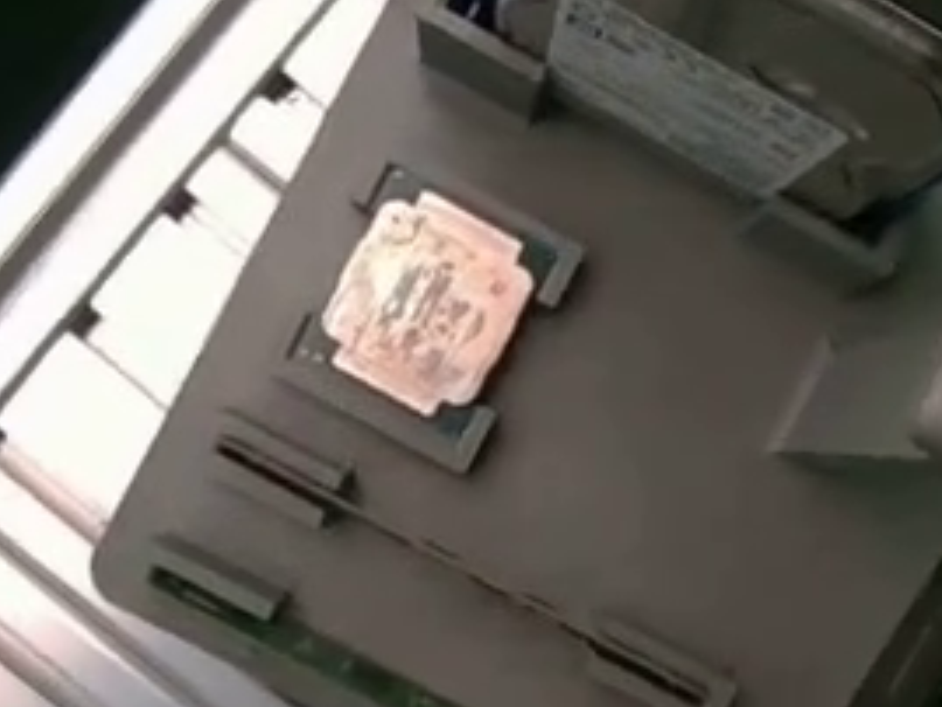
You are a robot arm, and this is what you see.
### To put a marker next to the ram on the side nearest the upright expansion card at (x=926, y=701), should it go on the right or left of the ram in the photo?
right

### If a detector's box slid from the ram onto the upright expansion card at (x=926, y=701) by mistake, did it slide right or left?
right

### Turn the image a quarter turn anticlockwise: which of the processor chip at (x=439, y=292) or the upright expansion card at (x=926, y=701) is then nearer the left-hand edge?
the processor chip

